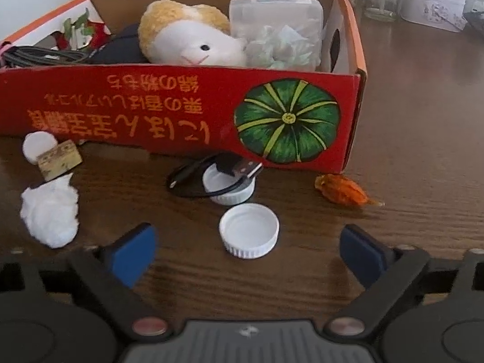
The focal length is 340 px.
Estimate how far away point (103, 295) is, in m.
0.063
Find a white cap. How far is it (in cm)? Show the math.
Pixel: (247, 227)
Edges: (219, 231), (278, 231)
Size in the image = 278 - 219 = 59 px
Physical size ≈ 3.0 cm
Depth = focal length × physical size / size in the image = 340 × 3.0 / 59 = 17.3 cm
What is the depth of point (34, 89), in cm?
20.6
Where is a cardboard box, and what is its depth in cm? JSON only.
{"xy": [192, 111], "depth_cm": 19.5}
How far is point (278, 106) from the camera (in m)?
0.183
